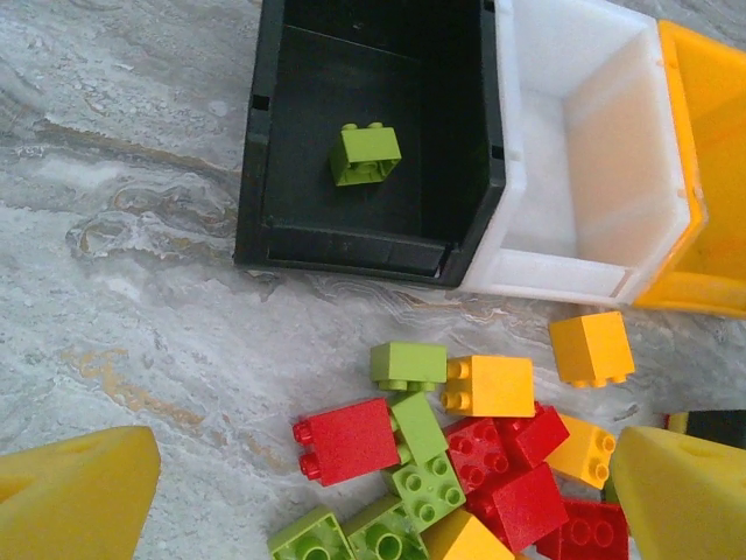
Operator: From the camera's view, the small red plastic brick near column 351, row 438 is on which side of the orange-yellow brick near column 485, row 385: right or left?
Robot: Left
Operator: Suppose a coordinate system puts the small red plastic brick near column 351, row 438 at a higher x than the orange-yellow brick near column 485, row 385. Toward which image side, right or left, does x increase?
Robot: Left
